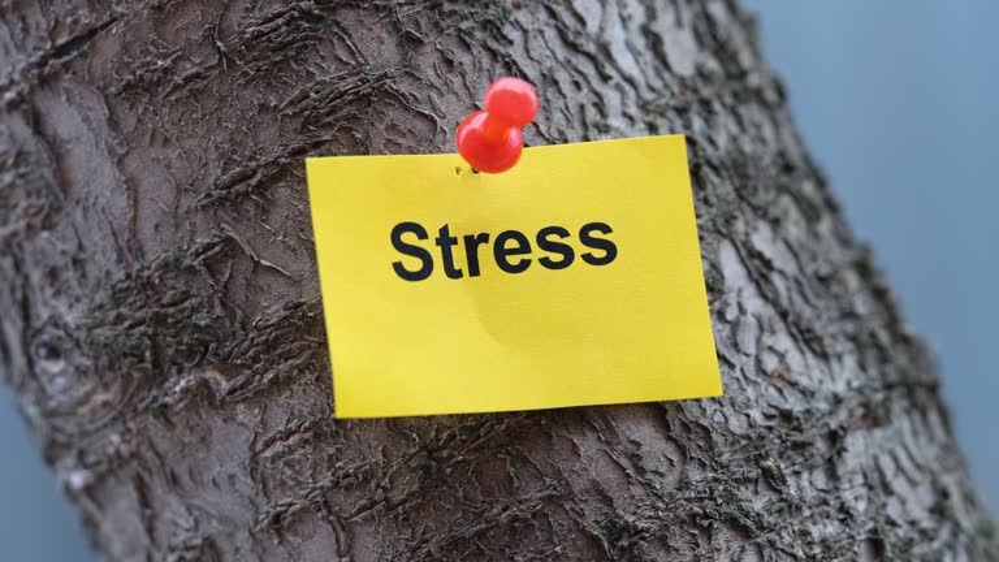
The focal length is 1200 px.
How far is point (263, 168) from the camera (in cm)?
20.8
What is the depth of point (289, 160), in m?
0.208
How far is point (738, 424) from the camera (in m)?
0.214
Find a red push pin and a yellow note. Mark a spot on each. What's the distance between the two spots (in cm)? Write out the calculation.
Red push pin: at (497, 126), depth ≈ 19.5 cm
Yellow note: at (510, 280), depth ≈ 20.5 cm
Offset across the image ≈ 2.5 cm
Depth offset = 20.5 − 19.5 = 1.0 cm
Distance = √(offset across the image² + depth offset²) = √(2.5² + 1.0²) = 2.7 cm
